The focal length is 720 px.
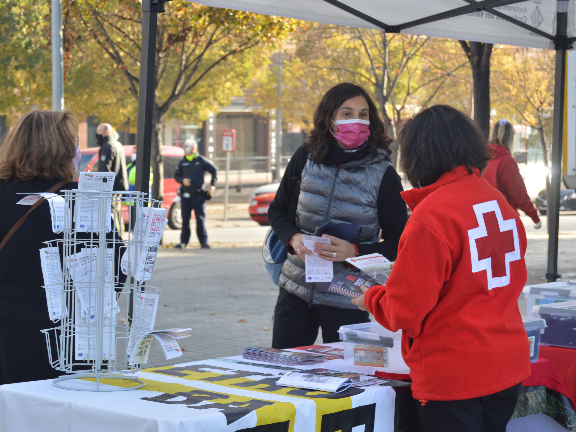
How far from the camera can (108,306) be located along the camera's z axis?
233 cm

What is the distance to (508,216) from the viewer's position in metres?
2.50

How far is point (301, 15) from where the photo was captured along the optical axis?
16.7ft

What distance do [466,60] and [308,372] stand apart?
24333 mm

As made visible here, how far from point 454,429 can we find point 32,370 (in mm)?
1744

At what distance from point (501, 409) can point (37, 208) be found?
6.46 feet

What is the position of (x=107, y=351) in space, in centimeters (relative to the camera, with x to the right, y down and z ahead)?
(-59, 44, 234)

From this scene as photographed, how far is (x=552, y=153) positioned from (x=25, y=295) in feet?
20.2

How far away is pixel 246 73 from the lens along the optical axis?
2421 cm

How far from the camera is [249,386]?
258 centimetres

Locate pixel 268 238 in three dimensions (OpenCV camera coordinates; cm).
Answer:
(-11, 13, 407)

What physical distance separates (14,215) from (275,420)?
145cm

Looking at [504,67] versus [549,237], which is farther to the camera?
[504,67]

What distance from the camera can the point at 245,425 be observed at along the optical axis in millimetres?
2209

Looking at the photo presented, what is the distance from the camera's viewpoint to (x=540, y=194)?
23.1m

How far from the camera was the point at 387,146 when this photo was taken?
377 cm

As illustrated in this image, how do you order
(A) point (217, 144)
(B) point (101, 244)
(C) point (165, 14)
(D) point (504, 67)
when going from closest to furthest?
(B) point (101, 244) < (C) point (165, 14) < (D) point (504, 67) < (A) point (217, 144)

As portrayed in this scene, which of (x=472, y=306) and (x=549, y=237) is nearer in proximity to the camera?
(x=472, y=306)

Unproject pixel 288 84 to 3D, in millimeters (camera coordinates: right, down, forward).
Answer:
(9, -6037, 33193)

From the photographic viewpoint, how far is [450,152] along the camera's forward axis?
2446mm

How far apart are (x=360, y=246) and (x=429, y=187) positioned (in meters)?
1.18

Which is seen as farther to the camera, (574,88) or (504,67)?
(504,67)

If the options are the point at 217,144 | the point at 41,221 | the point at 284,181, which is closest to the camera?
the point at 41,221
